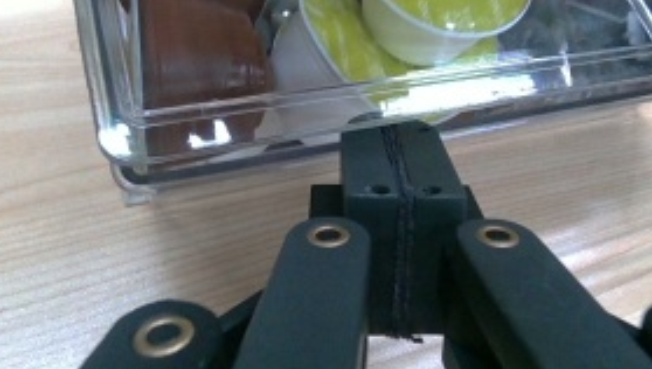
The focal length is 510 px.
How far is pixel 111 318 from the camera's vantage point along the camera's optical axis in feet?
0.546

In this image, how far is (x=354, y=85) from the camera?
0.424 feet

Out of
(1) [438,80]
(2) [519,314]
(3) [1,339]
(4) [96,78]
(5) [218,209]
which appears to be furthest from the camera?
(5) [218,209]

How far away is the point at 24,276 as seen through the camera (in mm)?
170

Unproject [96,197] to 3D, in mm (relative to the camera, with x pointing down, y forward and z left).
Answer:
(4, 188, 83)

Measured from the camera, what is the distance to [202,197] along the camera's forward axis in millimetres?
195

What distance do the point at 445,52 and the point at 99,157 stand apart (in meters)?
0.135

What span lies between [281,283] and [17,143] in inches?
6.69

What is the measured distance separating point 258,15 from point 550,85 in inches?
3.53

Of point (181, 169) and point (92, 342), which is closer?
point (181, 169)

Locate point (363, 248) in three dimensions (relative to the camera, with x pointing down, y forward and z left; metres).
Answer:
(0.009, 0.075, -0.006)

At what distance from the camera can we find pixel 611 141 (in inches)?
9.70

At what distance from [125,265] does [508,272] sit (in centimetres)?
14.3

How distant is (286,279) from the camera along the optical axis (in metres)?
0.069

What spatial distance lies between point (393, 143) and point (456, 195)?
0.029m

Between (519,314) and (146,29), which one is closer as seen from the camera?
(519,314)

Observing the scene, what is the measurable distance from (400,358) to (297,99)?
9.8cm

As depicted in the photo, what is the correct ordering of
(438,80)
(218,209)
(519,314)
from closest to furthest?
(519,314) < (438,80) < (218,209)

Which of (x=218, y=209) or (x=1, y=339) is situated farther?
(x=218, y=209)

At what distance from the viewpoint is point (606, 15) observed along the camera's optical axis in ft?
0.579

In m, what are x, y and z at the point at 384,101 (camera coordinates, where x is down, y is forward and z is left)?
(-0.021, 0.128, -0.015)

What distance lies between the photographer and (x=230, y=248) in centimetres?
18.5

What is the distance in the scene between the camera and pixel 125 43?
111 mm
